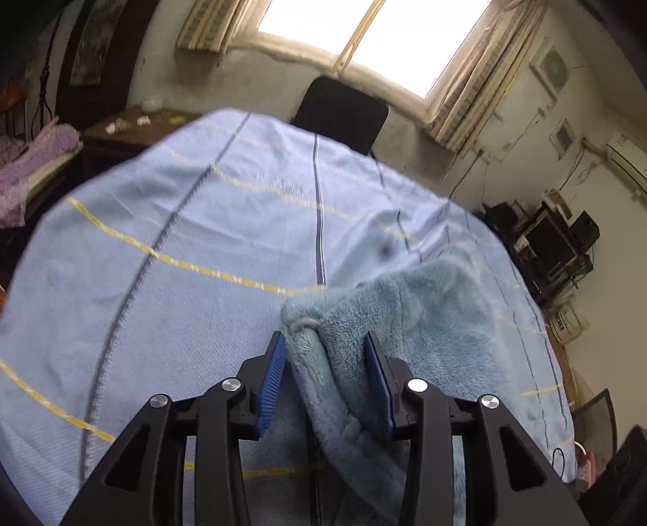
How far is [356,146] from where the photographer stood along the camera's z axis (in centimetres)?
114.1

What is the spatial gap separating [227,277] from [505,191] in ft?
6.083

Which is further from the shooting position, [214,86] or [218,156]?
[214,86]

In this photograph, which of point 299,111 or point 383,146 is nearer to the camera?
point 299,111

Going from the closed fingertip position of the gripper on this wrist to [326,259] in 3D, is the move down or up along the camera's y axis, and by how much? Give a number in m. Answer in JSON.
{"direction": "up", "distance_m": 0.051}

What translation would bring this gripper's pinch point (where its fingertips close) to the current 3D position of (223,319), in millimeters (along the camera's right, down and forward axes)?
(-79, 0, 51)

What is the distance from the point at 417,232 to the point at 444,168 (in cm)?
115.8

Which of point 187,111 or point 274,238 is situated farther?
point 187,111

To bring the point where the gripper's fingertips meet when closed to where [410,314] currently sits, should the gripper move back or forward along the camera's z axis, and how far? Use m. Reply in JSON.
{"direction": "forward", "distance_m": 0.025}

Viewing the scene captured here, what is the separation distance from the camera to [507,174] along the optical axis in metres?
1.247

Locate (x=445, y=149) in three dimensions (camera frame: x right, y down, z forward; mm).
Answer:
(697, -723, 1181)

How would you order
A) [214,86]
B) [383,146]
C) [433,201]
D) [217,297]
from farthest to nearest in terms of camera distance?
[383,146], [214,86], [433,201], [217,297]

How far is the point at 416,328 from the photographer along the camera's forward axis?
0.507 feet

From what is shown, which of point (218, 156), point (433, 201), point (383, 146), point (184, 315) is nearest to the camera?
point (184, 315)

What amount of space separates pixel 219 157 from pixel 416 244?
1.099ft

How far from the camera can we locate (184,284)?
0.182m

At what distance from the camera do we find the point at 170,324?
158 millimetres

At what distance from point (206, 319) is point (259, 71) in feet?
4.119

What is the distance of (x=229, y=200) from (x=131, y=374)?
213 millimetres

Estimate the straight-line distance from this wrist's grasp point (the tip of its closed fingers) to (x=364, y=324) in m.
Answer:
0.024

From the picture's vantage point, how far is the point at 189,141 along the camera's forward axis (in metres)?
0.298

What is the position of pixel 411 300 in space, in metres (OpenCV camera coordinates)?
(0.059, 0.017, 0.162)

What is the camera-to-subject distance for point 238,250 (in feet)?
0.755

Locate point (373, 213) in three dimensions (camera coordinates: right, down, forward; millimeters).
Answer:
(77, -98, 382)

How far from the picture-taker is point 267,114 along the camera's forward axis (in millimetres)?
1043

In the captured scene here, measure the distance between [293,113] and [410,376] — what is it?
51.00 inches

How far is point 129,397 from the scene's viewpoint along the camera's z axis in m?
0.111
